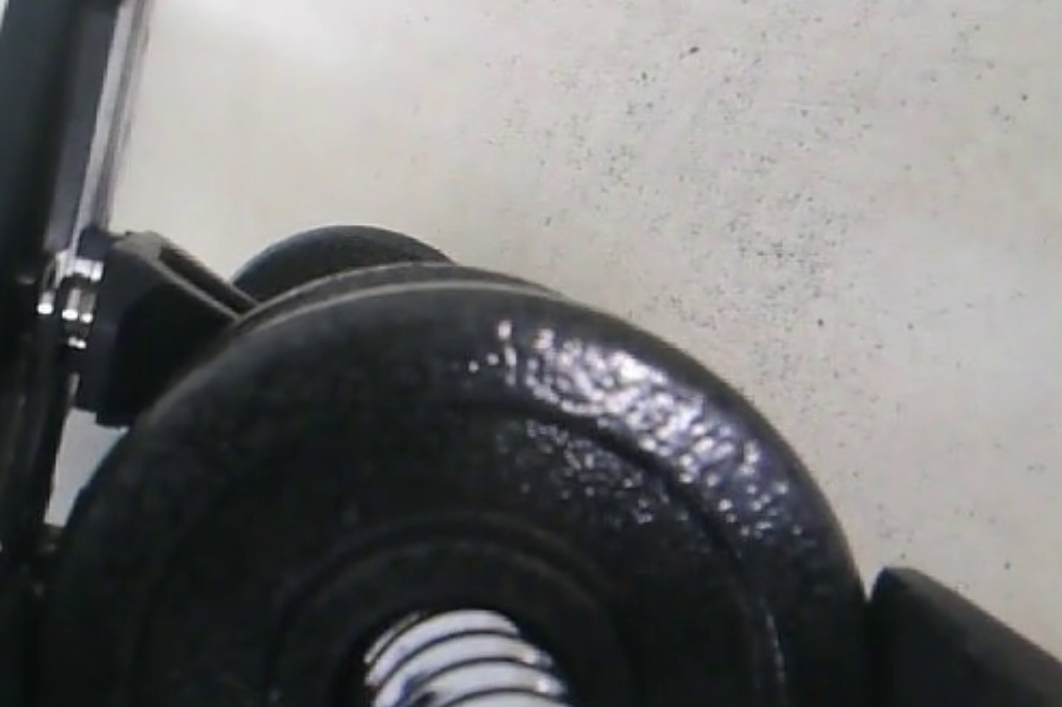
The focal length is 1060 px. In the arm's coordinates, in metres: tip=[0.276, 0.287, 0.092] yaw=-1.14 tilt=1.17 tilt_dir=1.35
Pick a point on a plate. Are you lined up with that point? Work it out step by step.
Plate: pixel (441, 534)
Where the gripper would land if it went straight down: (455, 638)
Gap right in the image ≈ 0.013 m
Gap up in the image ≈ 0.011 m
Image right, in the arm's axes = (cos(yaw), sin(yaw)) = (cos(-1.14), sin(-1.14)) = (0.418, -0.909)
Image up, in the arm's axes = (-sin(yaw), cos(yaw)) = (0.909, 0.418)
Move = gap right × image right + gap up × image up = 0.013 × (0.418, -0.909) + 0.011 × (0.909, 0.418) = (0.015, -0.007) m
Goal = tip + move = (0.276, 0.287) + (0.015, -0.007) = (0.291, 0.280) m
Length of the move = √(0.015² + (-0.007)²) = 0.017 m
Lined up (within 0.02 m)? 0.017 < 0.02, so yes
